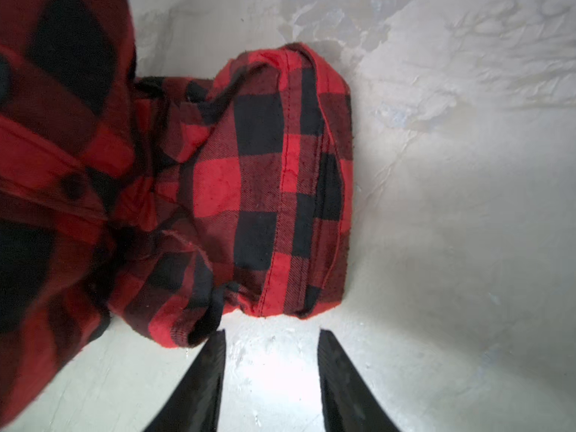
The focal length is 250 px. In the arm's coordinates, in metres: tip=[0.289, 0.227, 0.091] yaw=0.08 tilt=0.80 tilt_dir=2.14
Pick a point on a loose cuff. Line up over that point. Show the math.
Loose cuff: at (290, 179)
Where the gripper would land: (314, 318)
Offset right in the image ≈ -0.007 m
Offset up in the image ≈ 0.077 m
Image right, in the arm's axes = (cos(yaw), sin(yaw)) = (cos(0.08), sin(0.08)) = (0.997, 0.080)
Image up, in the arm's axes = (-sin(yaw), cos(yaw)) = (-0.080, 0.997)
Move = offset right · image right + offset up · image up = -0.007 · (0.997, 0.080) + 0.077 · (-0.080, 0.997) = (-0.013, 0.076) m
Target = tip + move = (0.289, 0.227) + (-0.013, 0.076) = (0.276, 0.303) m
Length of the move = √((-0.013)² + 0.076²) = 0.077 m
Already lined up (within 0.02 m)? 0.077 ≥ 0.02, so no
